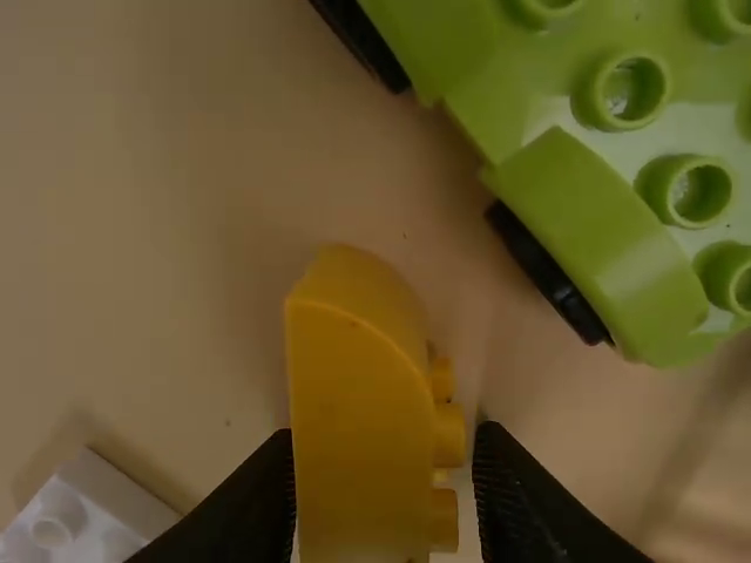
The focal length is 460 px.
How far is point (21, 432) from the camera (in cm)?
10.7
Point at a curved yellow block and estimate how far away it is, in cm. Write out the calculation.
Pixel: (371, 434)
Endpoints: (291, 409), (434, 400)
Apparent size = √((434 − 291)² + (409 − 400)²) = 143 px
Actual size ≈ 2.0 cm
Depth = focal length × actual size / apparent size = 460 × 2.0 / 143 = 6.4 cm
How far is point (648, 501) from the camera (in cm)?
10.1
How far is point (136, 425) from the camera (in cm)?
10.4
